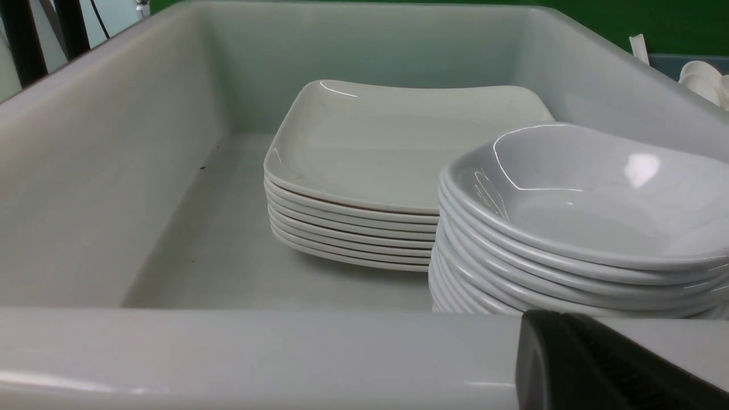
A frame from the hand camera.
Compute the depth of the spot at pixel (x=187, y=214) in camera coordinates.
Approximately 44.0cm.
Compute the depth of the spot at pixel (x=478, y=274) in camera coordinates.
Approximately 21.6cm.
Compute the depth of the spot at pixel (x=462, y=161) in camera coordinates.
Approximately 24.8cm.
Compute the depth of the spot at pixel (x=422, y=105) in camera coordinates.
Approximately 49.6cm.
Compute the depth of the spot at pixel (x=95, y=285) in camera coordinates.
Approximately 31.8cm.
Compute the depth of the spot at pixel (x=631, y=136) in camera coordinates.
Approximately 35.0cm.
